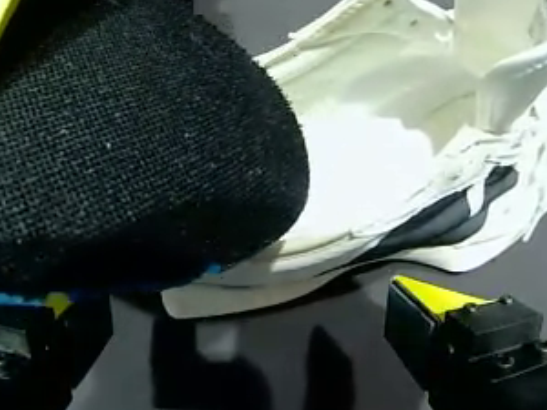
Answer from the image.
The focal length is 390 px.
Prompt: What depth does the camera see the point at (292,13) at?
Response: 264 mm

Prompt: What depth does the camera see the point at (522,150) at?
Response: 125 mm

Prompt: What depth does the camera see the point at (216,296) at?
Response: 195 mm

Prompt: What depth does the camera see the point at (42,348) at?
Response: 69 mm

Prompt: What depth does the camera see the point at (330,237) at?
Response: 116 mm

